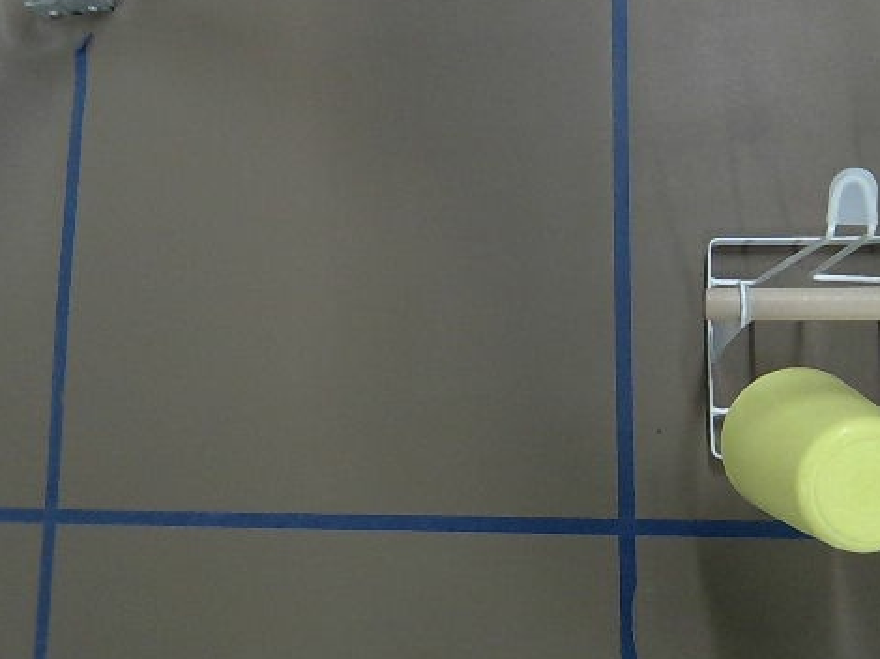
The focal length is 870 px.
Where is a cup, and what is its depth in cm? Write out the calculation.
Location: (815, 455)
Endpoints: (787, 524), (869, 401)
Size in pixels = √((869 − 787)² + (524 − 401)²) = 148 px
Physical size ≈ 6.3 cm
Distance = focal length × physical size / size in pixels = 870 × 6.3 / 148 = 37.0 cm
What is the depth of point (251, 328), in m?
0.591
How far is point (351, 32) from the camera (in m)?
0.611
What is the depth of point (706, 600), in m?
0.505
